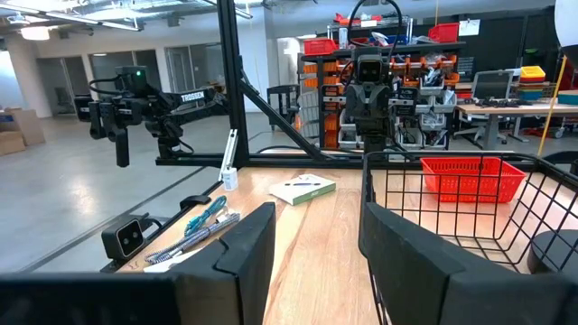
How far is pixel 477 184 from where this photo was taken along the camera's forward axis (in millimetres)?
524

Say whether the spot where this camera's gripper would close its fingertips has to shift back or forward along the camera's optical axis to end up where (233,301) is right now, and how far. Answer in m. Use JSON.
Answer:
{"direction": "back", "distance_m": 0.053}

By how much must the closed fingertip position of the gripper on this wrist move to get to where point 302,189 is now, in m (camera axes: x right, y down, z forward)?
(0.017, 0.033, 0.498)

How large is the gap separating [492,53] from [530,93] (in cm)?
190.6

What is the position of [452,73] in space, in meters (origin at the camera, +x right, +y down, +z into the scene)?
(1.226, -0.681, 2.181)

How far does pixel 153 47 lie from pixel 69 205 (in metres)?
3.276

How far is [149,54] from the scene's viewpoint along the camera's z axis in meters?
5.043

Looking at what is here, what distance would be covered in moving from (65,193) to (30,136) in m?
2.485

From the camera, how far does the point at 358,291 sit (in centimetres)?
34.2

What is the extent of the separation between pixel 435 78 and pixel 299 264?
88.49 inches

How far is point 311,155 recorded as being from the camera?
0.771m

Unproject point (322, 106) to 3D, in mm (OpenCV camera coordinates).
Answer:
(314, -552, 2780)

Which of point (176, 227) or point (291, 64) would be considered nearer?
point (176, 227)

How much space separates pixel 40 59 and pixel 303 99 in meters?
5.167

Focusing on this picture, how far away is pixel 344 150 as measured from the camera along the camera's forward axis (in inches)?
36.41

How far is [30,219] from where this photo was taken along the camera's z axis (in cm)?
253.9

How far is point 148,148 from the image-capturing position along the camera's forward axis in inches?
187.02

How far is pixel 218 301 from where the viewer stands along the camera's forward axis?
4.8 centimetres

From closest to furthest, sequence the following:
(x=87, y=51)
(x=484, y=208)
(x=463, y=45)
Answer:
(x=484, y=208) → (x=463, y=45) → (x=87, y=51)

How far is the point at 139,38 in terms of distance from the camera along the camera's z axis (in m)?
4.978

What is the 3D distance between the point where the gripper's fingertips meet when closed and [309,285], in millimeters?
278

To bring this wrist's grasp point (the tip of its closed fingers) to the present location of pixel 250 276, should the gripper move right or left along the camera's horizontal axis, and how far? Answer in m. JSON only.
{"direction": "left", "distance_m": 0.020}

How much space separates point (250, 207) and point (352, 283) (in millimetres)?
276

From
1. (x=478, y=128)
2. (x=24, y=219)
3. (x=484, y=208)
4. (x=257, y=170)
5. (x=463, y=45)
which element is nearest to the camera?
(x=484, y=208)

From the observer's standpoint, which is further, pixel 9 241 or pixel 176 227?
pixel 9 241

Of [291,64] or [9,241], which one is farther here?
[291,64]

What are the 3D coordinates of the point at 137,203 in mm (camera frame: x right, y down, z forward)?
(-1431, 371, 2741)
